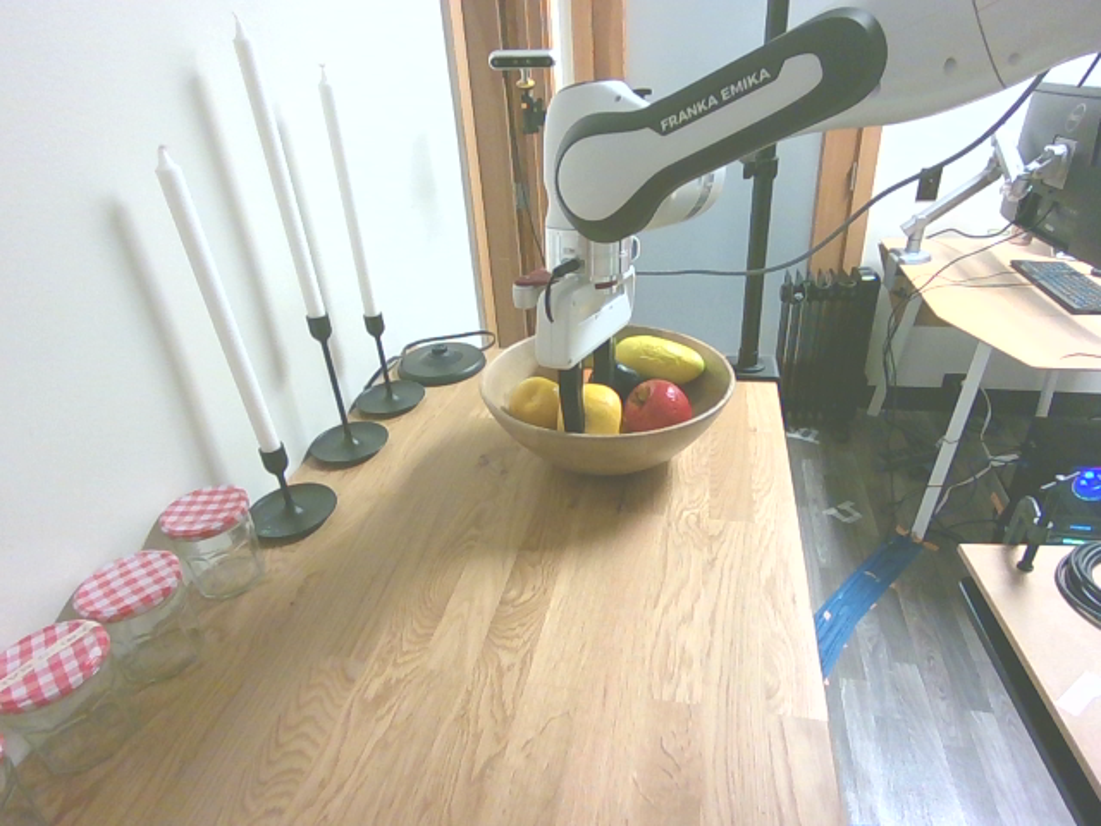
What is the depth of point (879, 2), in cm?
42.7
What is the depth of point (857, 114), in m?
0.46
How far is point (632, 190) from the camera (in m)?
0.52
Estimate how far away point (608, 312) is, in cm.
73.0
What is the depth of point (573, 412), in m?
0.72
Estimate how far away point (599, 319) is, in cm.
70.8
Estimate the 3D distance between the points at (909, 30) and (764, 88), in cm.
8.9
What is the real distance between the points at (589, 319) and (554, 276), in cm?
7.2
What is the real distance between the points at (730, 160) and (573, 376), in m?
0.27
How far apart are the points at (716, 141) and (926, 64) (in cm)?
13.4
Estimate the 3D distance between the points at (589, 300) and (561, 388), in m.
0.10
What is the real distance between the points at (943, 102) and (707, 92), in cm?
15.6
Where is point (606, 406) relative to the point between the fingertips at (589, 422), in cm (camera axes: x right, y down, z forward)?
2.2, -1.8, 2.9
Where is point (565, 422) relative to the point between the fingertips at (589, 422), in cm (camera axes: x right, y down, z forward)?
-2.8, -0.1, -4.6
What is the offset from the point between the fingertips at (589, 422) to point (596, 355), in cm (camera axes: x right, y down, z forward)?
0.8, -7.7, 1.0
